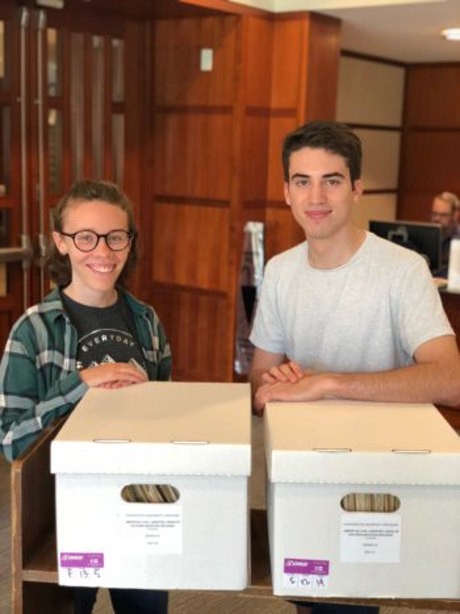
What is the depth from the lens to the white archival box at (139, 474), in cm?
113.8
